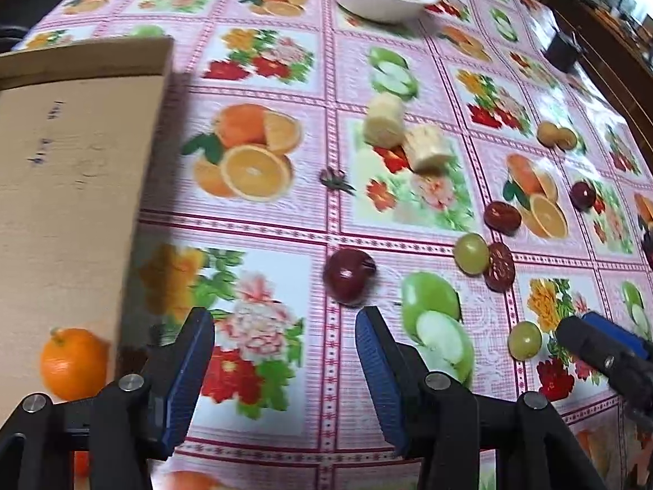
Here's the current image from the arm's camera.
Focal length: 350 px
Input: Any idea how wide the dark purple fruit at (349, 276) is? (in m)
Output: Probably around 0.026 m.
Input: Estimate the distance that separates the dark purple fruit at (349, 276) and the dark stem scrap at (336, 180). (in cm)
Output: Around 7.6 cm, point to point.
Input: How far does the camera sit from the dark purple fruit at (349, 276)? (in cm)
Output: Roughly 16.8 cm from the viewpoint.
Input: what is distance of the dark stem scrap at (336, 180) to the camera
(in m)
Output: About 0.222 m from the camera.
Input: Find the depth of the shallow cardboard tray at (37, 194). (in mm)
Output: 186 mm, roughly.
